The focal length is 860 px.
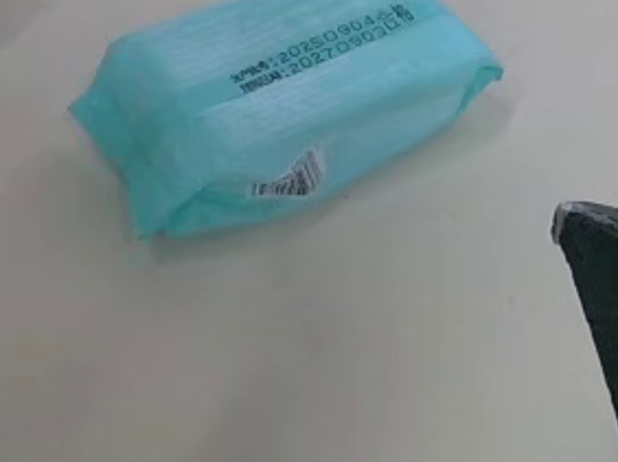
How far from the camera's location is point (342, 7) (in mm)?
214

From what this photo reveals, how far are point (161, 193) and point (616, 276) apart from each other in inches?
4.27

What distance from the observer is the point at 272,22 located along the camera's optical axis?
8.08 inches

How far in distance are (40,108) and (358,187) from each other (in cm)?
7.7

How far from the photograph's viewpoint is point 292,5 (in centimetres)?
21.1

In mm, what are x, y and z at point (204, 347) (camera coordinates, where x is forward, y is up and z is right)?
(165, -22, -20)

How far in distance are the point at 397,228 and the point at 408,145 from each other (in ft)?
0.086

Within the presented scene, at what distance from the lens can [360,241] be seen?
0.188 meters

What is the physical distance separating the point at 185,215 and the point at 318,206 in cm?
3.0

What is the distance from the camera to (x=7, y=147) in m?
0.189

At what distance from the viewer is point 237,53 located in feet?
0.641

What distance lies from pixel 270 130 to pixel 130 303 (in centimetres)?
5.2

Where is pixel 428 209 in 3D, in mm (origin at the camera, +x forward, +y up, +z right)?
(197, 5, 26)

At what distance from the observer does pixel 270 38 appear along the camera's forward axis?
0.201 metres

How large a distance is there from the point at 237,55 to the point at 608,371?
0.120 meters

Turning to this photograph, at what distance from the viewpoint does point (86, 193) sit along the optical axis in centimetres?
18.4

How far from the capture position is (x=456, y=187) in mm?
202

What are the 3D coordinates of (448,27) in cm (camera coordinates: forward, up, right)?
(21.8, 5.1, 3.4)
